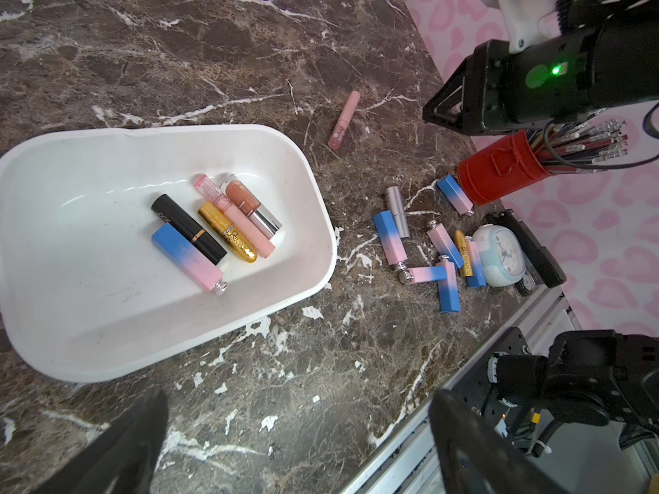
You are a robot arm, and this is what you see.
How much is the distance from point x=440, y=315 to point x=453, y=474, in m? That's roughly 0.366 meters.
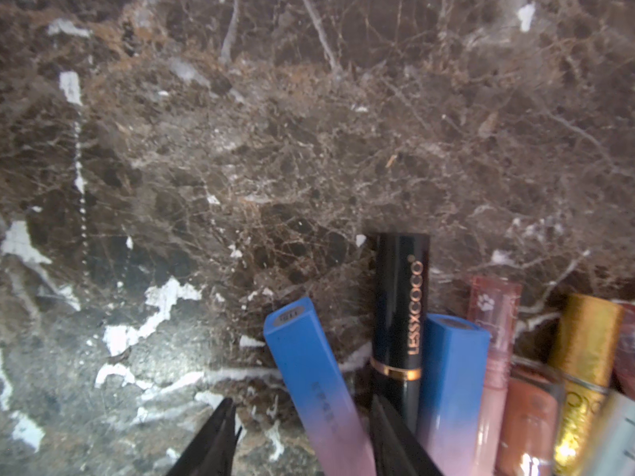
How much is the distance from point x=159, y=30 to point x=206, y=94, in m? That's roughly 0.027 meters.
